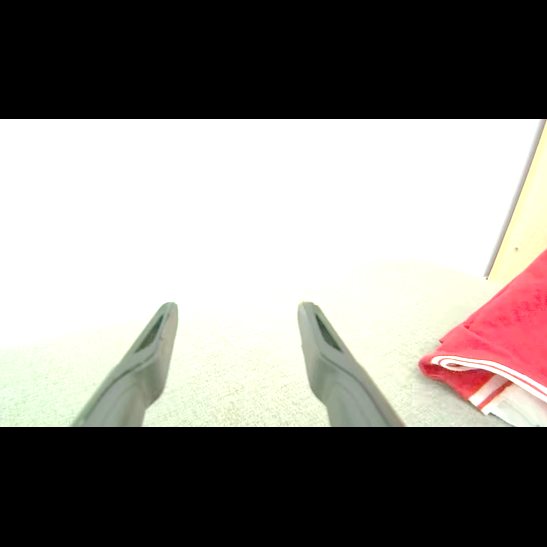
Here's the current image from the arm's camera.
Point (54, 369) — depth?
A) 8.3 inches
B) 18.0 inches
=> A
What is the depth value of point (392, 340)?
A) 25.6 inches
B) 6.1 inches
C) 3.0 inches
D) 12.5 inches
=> D
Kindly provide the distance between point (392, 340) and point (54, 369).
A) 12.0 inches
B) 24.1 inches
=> A
